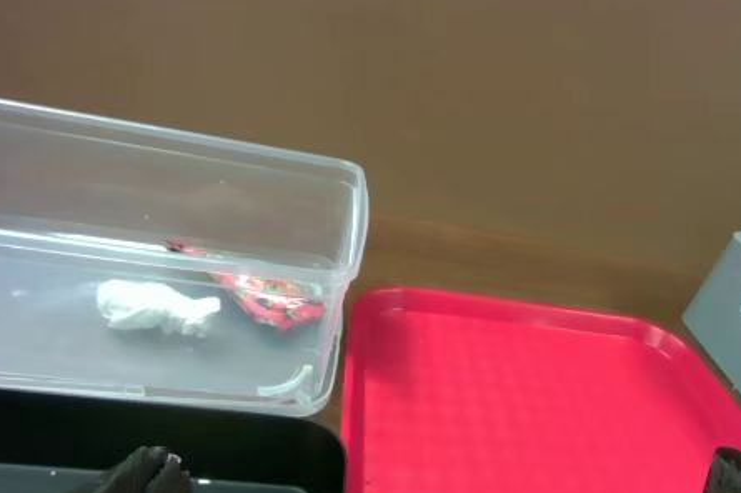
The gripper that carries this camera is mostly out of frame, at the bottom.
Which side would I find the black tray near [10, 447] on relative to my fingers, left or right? left
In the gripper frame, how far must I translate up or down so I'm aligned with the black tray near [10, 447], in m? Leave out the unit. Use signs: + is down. 0.108
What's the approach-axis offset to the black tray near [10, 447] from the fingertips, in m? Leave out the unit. 0.122
